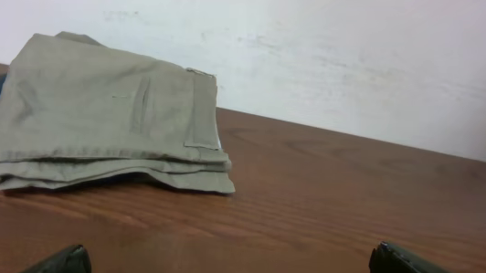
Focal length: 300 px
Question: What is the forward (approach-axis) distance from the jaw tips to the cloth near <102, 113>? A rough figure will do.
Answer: 27 centimeters.

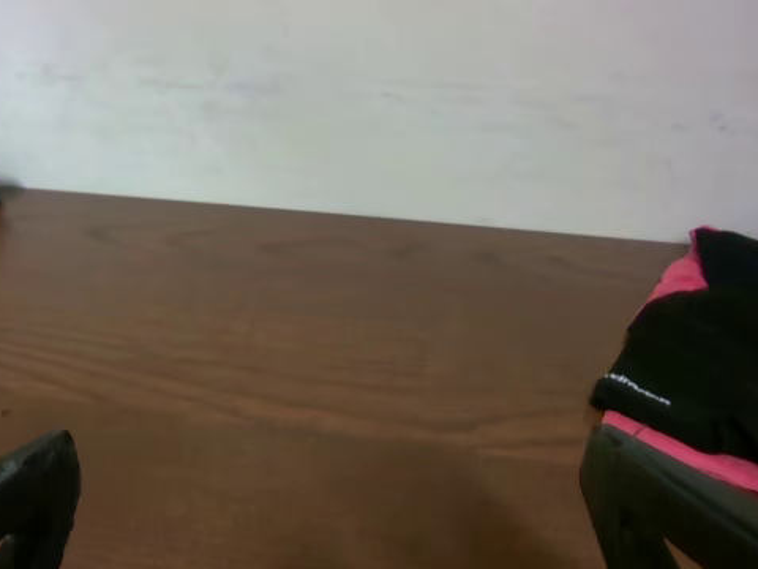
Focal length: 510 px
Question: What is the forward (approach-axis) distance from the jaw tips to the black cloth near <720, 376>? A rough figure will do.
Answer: 23 centimeters.

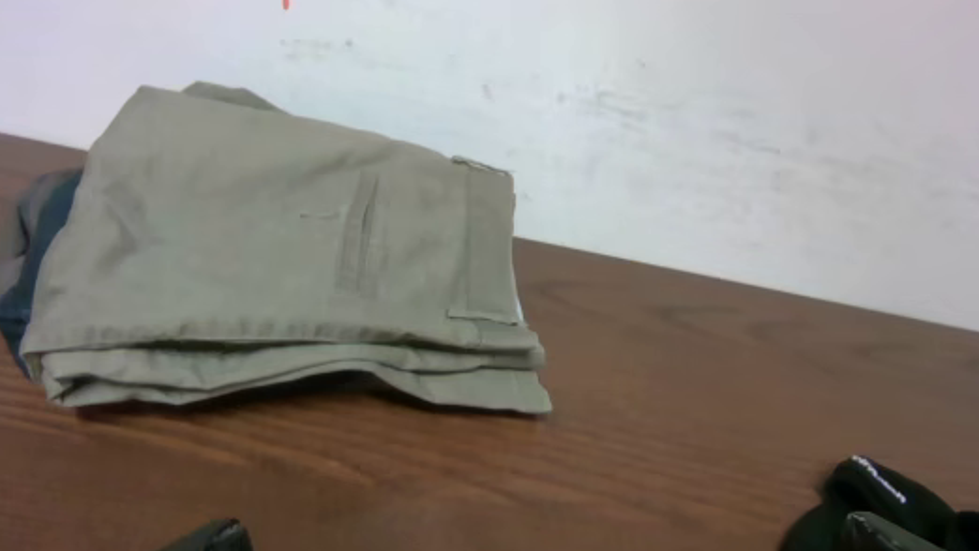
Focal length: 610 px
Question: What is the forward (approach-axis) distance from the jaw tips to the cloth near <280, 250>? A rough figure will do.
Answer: 27 centimeters.

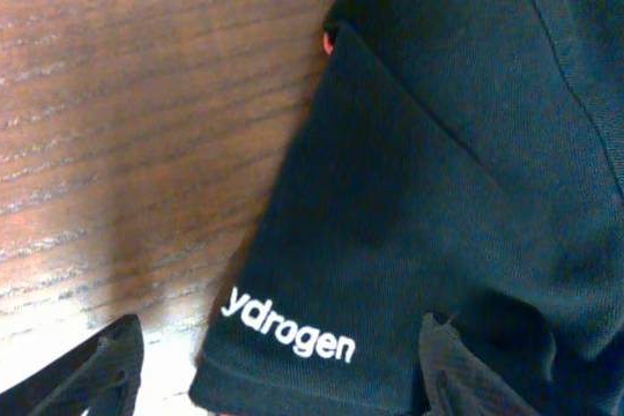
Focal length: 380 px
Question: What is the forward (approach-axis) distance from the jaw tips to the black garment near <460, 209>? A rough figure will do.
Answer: 4 centimeters.

